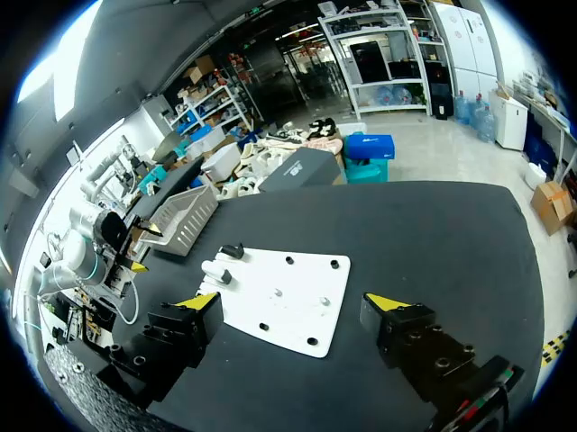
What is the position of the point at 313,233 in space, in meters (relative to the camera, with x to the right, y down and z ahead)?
(0.039, 0.014, 0.359)

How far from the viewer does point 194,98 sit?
9.482ft

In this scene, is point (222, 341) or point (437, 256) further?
point (222, 341)

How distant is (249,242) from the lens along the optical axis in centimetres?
41.7

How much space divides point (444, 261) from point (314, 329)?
0.22 m

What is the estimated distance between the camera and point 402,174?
4.660 ft

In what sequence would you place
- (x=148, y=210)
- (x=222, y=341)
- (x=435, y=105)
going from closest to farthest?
(x=222, y=341), (x=148, y=210), (x=435, y=105)

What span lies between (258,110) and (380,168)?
3.14 meters

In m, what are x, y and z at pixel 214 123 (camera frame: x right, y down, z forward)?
(-1.618, -2.121, 3.282)

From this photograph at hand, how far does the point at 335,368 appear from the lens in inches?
7.45

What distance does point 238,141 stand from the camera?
2978 millimetres

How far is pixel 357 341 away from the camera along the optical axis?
203 millimetres

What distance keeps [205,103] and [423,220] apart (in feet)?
14.55

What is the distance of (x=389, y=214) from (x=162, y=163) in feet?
13.89

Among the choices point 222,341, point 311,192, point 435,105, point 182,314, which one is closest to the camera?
point 182,314

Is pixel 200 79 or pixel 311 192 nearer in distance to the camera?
pixel 311 192

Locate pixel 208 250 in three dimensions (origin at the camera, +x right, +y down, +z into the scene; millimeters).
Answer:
(-219, 64, 462)

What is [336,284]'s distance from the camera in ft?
0.87

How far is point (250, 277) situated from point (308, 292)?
12.1cm

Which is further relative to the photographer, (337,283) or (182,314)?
(337,283)

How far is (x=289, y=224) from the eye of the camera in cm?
40.1

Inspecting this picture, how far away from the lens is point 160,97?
3.28m

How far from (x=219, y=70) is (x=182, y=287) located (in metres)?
3.58
